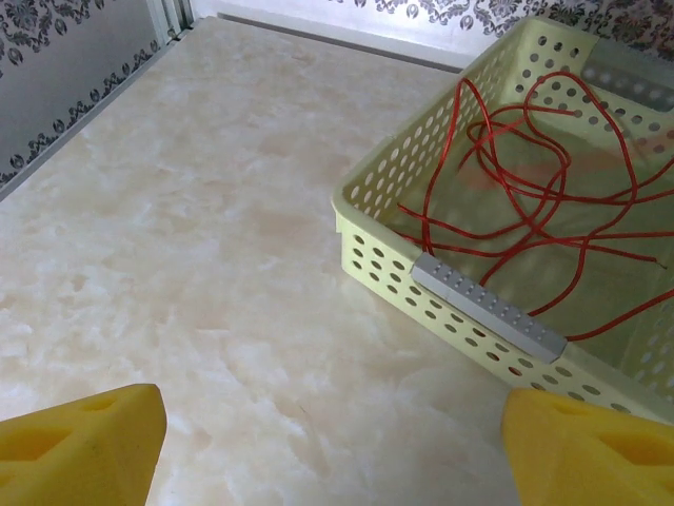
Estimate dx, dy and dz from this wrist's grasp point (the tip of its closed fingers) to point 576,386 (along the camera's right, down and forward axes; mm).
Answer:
(121, 30, 110)

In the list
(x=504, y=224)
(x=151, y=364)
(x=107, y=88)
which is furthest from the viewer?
(x=107, y=88)

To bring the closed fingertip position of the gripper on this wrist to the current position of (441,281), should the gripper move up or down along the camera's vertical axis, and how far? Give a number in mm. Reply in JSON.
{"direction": "up", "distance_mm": 21}

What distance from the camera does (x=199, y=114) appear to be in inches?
15.84

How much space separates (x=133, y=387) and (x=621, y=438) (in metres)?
0.094

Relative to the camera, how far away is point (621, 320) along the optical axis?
11.08 inches

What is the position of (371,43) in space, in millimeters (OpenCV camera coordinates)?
(49, -253, 490)

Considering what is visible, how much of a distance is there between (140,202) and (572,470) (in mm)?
341

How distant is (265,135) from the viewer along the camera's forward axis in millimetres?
388

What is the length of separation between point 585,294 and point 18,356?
0.387 metres

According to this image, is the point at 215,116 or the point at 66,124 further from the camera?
the point at 66,124

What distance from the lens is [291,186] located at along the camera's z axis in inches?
13.88

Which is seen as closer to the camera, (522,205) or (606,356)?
(606,356)

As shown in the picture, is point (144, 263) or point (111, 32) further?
point (111, 32)

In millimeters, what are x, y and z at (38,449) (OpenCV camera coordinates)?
(-52, 34, 73)

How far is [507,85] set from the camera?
1.328 feet

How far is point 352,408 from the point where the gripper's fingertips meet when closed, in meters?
0.168

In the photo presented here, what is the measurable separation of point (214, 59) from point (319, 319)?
33.6cm

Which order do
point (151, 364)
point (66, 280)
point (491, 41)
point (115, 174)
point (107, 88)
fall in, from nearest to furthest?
point (151, 364)
point (66, 280)
point (115, 174)
point (491, 41)
point (107, 88)

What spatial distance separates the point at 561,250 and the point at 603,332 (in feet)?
0.225

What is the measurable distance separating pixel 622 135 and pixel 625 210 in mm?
85

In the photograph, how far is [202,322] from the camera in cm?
28.0

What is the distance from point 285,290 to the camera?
0.970ft

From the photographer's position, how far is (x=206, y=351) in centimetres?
26.8

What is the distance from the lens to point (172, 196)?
342 mm

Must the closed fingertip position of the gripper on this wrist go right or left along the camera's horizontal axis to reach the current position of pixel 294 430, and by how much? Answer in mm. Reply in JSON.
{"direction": "left", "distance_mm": 22}

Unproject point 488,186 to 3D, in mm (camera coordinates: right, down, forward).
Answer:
(136, -60, 355)
